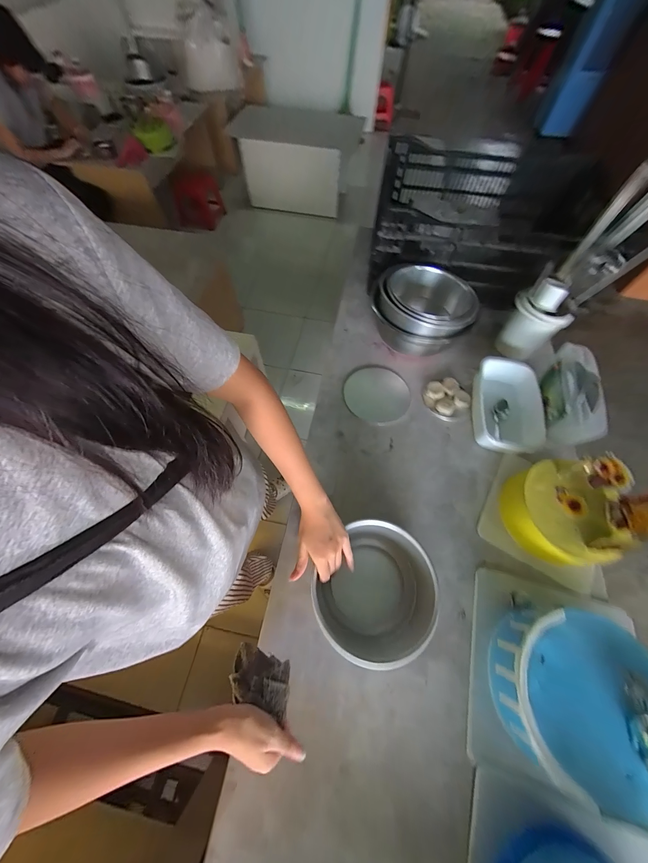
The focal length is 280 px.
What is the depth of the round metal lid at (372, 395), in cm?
69.5
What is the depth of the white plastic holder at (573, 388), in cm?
60.3
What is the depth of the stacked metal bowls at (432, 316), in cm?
69.5
